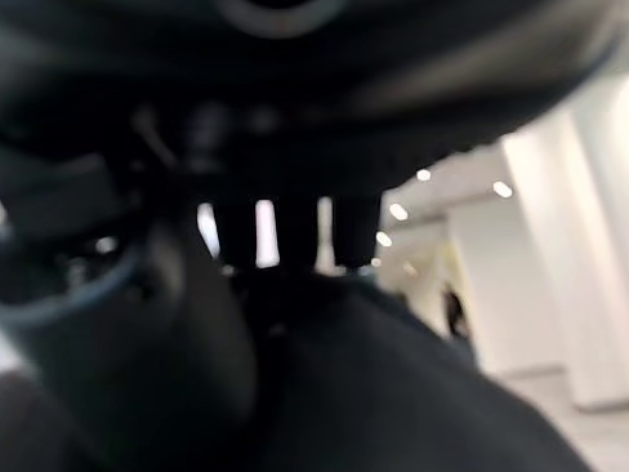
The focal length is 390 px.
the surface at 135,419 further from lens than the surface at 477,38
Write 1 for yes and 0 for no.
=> 1
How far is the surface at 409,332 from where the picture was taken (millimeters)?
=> about 122 mm
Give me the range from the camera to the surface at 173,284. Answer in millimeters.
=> about 73 mm
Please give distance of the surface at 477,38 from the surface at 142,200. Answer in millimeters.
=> about 56 mm
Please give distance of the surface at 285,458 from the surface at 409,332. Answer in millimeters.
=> about 59 mm
